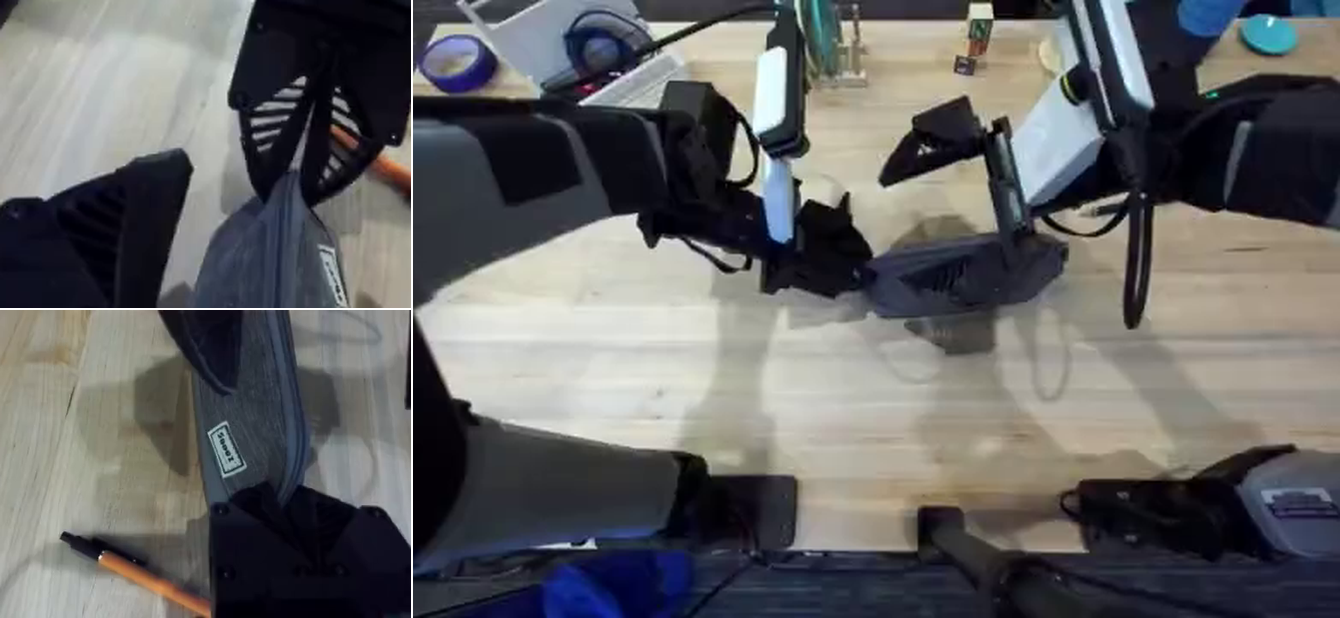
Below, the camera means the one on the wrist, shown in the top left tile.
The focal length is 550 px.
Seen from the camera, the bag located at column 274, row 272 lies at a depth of 9.1 in.
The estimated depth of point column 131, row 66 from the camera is 15.5 in.
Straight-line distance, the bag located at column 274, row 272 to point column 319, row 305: 0.9 in.
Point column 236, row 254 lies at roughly 10.1 in from the camera.
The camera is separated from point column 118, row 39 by 16.0 in.
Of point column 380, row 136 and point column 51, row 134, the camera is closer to point column 380, row 136.
